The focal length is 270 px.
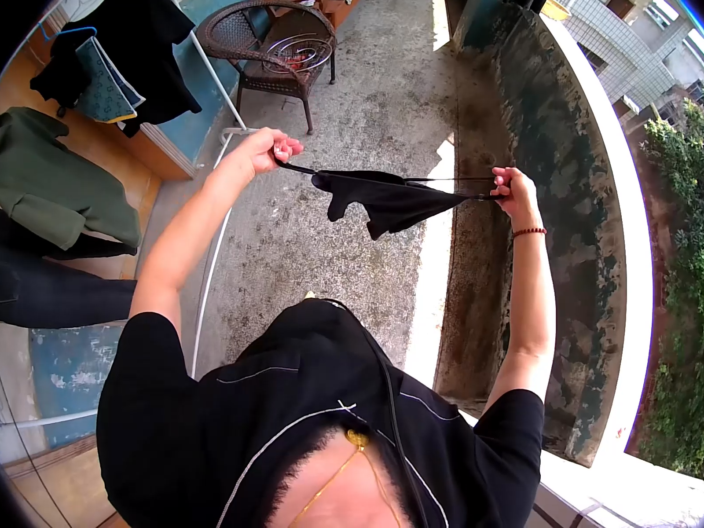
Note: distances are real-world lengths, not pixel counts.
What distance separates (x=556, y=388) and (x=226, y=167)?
1.209 meters

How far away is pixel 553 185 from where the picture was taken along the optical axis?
98.2cm

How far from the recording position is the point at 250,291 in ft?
4.497

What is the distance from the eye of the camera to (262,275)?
54.72 inches

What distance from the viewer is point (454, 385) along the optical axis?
130.8 centimetres

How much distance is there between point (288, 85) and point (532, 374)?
150.9 cm

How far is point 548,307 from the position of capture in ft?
1.001

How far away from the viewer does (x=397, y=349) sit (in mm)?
1341

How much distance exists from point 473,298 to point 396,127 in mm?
1169

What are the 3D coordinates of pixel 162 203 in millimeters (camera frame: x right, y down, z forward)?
(-1232, -402, 1411)

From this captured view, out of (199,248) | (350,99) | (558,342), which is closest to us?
(199,248)

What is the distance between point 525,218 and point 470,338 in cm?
121.5

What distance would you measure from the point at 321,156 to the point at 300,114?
1.233ft

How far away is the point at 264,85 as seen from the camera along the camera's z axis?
119.3cm

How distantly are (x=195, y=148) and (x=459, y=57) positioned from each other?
2.251m

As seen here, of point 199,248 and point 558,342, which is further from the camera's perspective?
point 558,342

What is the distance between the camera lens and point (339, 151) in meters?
1.507

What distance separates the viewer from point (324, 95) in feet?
5.215

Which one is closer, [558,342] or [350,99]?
[558,342]

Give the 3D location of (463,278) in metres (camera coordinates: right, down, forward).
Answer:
(0.620, 0.076, 1.423)

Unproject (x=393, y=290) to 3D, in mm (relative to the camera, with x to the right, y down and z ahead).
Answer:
(217, 139, 1400)

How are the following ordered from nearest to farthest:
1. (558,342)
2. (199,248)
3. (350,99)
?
(199,248), (558,342), (350,99)
